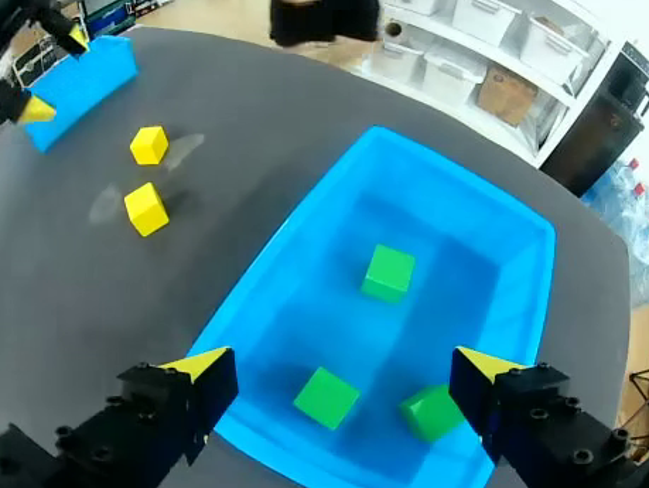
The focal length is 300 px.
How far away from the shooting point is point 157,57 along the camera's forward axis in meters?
0.42

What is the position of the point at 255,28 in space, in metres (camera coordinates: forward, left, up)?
(1.995, 0.634, 1.799)

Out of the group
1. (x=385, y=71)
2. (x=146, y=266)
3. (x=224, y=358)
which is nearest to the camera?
(x=224, y=358)

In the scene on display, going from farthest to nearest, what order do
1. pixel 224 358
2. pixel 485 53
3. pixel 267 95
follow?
pixel 485 53 > pixel 267 95 > pixel 224 358

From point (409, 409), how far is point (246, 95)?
15.01 inches

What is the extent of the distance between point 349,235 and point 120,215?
23.3 centimetres

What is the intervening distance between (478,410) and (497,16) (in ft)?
4.56

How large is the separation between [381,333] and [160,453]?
17.8 cm

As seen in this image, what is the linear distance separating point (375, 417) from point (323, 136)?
0.895 ft

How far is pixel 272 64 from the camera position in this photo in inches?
15.27

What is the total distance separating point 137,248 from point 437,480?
0.30m

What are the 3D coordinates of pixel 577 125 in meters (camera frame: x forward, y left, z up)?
(0.952, -1.178, 0.582)

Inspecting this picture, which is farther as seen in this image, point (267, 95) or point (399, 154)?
point (267, 95)

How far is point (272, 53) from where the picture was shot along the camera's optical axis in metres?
0.41

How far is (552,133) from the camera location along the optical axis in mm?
1027

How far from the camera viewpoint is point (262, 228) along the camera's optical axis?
9.97 inches

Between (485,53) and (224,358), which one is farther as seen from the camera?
(485,53)

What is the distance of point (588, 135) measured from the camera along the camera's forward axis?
0.94 meters

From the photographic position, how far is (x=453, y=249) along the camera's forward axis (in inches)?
9.61

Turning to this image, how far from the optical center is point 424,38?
46.50 inches

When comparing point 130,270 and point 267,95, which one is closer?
point 130,270

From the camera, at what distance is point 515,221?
7.82 inches

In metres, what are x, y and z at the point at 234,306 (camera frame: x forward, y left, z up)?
(0.147, 0.047, -0.032)
